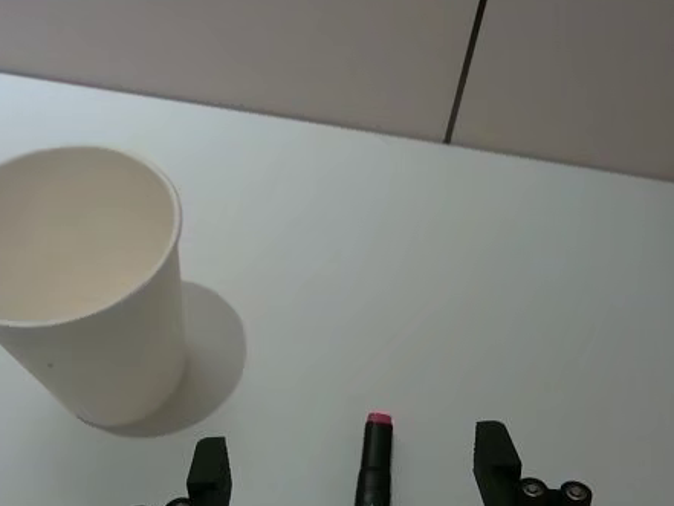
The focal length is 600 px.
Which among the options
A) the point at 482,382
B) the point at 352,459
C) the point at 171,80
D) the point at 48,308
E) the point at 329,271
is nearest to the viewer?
the point at 48,308

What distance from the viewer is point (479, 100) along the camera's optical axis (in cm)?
40.2

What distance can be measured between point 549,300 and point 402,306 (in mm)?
92

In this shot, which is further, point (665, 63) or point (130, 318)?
point (665, 63)

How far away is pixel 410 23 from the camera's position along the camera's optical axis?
14.56 inches

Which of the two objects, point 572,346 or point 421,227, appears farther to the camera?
point 421,227

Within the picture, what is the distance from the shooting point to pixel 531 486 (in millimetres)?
145

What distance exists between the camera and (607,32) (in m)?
0.353

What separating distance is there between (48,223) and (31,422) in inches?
4.37

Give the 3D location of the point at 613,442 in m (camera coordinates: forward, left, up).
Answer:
(0.320, -0.149, -0.103)

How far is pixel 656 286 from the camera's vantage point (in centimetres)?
38.1

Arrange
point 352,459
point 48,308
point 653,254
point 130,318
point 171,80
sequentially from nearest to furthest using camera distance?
1. point 130,318
2. point 48,308
3. point 352,459
4. point 653,254
5. point 171,80

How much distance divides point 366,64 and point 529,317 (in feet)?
0.629

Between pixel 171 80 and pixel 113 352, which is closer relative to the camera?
pixel 113 352

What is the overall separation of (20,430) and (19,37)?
0.279 m

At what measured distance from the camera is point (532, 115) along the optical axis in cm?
40.4

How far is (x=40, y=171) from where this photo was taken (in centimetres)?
24.1

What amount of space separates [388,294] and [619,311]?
0.144 meters

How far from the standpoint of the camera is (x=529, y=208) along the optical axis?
40.7 centimetres

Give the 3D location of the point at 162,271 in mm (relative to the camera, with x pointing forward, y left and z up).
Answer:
(216, 63, -7)

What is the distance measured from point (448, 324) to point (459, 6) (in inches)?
7.36

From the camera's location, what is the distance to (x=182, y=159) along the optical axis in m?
0.411

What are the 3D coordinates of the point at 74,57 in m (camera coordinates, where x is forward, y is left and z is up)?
(0.430, 0.187, 0.139)
